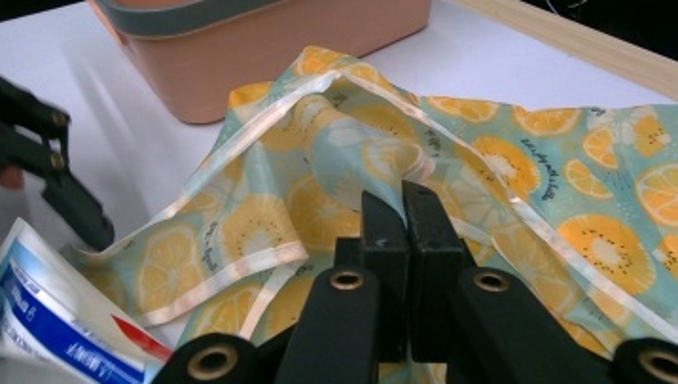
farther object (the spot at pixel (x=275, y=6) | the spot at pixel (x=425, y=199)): The spot at pixel (x=275, y=6).
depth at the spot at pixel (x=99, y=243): 20.7 centimeters.
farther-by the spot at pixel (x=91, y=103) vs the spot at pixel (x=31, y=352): 16.8 centimeters.
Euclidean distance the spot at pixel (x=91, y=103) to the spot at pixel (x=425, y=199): 33.2 centimeters.
